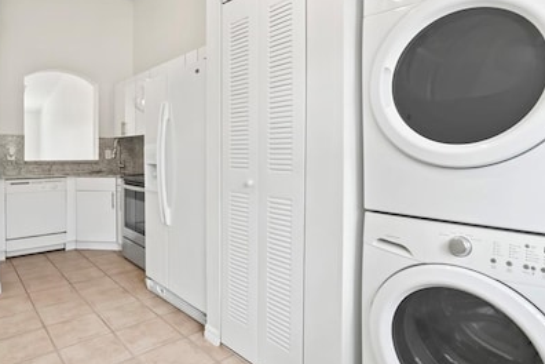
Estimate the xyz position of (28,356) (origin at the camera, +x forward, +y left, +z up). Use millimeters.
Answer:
(1922, 1371, -970)

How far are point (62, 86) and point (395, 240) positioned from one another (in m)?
4.18

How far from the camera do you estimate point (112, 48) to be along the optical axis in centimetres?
422

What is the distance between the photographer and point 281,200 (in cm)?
178

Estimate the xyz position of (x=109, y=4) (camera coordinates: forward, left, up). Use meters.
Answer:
(4.12, 2.05, 2.22)

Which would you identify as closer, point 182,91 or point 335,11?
point 335,11

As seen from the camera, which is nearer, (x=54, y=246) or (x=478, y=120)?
(x=478, y=120)

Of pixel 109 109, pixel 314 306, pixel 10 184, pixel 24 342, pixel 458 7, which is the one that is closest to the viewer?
pixel 458 7

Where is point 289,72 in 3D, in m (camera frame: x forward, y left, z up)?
(1.68, -0.07, 0.52)

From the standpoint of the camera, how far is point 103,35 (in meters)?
4.12

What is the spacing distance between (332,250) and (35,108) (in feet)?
12.6

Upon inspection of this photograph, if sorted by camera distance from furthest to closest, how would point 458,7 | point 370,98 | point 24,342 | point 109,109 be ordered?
point 109,109 → point 24,342 → point 370,98 → point 458,7

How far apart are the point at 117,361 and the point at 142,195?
5.31ft

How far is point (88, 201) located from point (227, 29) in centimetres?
288

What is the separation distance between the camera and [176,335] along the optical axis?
2.26 meters

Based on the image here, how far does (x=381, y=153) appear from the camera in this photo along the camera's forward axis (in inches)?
56.0

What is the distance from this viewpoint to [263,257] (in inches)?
74.6

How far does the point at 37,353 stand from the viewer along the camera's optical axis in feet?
6.41

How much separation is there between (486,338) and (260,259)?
0.98m

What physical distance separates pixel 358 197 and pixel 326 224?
0.56 ft

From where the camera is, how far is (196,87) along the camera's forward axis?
2244 mm

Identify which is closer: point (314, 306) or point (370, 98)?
point (370, 98)

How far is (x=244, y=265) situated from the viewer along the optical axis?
199 cm
